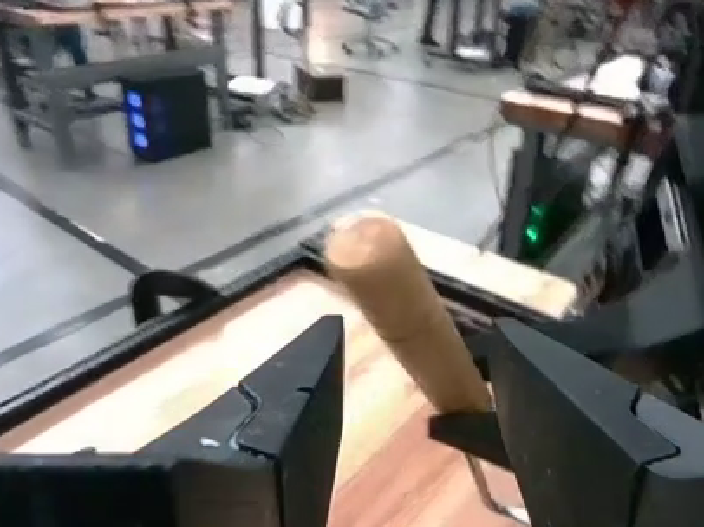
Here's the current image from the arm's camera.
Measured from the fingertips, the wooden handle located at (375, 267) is 0.7 inches away.
